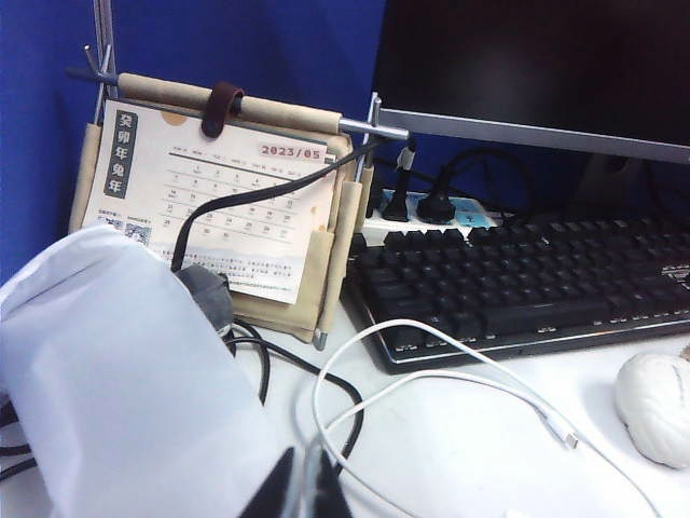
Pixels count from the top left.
(1) How far away from the fingertips is the white bag seen at column 120, row 378 (cm)? Return JSON.
Solution: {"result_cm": 17.6}
